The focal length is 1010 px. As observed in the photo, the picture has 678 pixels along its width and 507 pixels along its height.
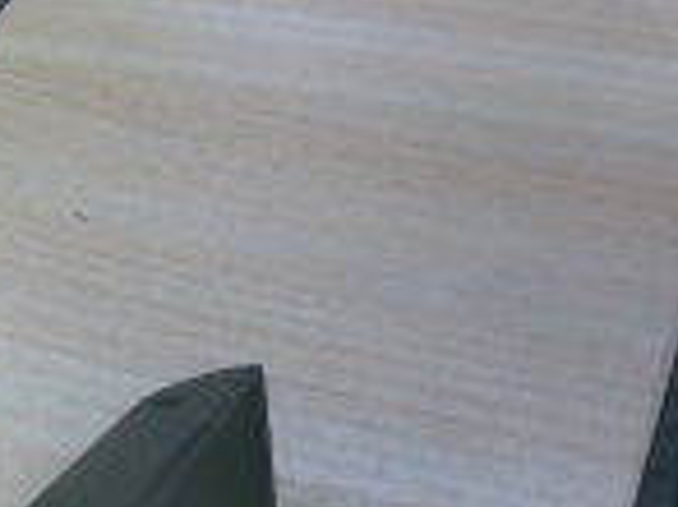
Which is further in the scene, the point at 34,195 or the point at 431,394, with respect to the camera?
the point at 34,195

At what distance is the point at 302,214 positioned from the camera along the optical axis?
5.29 inches

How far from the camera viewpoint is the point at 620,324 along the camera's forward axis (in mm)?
116

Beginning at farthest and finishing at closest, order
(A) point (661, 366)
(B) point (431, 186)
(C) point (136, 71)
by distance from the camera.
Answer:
(C) point (136, 71), (B) point (431, 186), (A) point (661, 366)

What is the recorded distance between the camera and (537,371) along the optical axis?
0.12 meters

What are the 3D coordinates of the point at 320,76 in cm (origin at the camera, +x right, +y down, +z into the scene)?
(-0.2, -2.5, 14.8)

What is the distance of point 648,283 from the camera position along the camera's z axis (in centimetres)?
11.9

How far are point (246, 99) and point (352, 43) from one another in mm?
17

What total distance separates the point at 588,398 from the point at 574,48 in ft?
0.18

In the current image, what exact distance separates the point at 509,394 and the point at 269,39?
6.8 cm

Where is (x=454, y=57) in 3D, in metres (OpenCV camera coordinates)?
(0.017, -0.028, 0.146)

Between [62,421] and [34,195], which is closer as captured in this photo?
[62,421]

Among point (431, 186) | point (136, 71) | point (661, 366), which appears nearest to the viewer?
point (661, 366)

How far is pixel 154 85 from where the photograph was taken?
0.15 meters

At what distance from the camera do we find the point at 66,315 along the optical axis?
132 mm

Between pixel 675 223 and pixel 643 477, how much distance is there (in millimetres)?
36

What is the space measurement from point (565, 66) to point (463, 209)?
28 mm

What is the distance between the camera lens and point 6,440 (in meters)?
0.12

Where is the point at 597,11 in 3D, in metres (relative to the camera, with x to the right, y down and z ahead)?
(0.038, -0.036, 0.147)

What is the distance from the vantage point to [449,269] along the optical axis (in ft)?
0.41

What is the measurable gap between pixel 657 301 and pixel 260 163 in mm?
56

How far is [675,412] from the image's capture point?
0.350 feet

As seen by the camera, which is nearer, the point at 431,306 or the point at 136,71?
the point at 431,306
